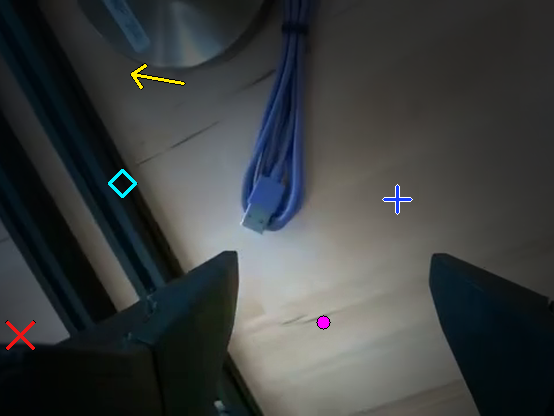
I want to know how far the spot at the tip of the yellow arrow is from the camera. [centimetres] 21.1
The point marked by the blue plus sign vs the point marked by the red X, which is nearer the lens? point marked by the blue plus sign
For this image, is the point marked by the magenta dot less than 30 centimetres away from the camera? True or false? True
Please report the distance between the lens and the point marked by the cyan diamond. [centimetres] 22.0
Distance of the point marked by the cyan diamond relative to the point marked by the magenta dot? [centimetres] 14.0
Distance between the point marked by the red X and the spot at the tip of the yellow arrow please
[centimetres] 19.0
